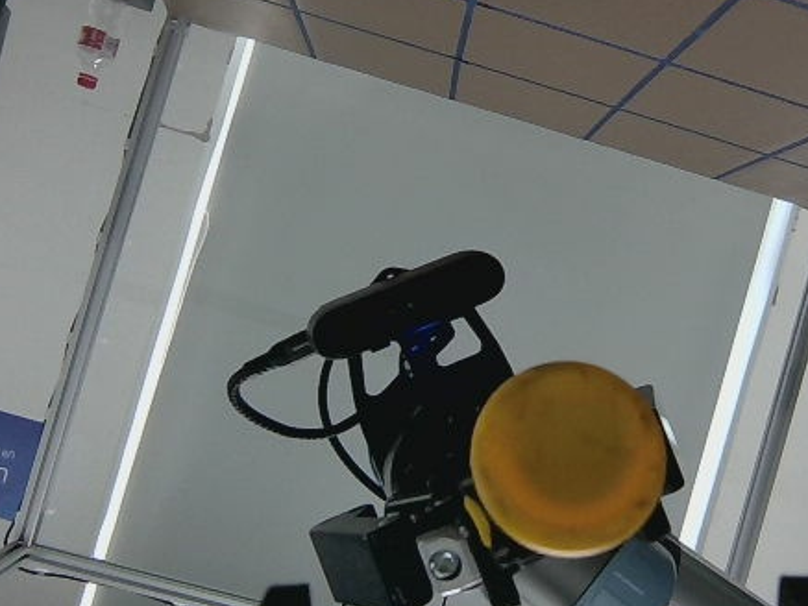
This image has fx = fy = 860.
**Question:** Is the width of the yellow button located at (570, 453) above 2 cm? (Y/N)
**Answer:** Y.

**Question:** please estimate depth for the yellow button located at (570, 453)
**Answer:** 16.8 cm.

